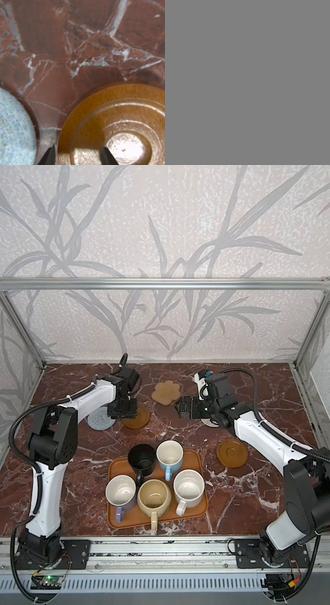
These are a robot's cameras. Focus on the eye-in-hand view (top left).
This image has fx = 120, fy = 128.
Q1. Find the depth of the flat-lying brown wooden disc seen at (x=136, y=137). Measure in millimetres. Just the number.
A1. 91

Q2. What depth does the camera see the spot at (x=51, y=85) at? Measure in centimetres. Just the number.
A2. 9.2

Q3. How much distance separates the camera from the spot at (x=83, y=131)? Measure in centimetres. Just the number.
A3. 8.9

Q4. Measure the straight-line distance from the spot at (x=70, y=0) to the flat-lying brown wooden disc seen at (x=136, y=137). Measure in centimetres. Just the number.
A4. 10.6

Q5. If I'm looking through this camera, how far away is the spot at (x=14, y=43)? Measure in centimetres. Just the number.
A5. 8.7

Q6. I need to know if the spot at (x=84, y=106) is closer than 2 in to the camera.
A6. No.

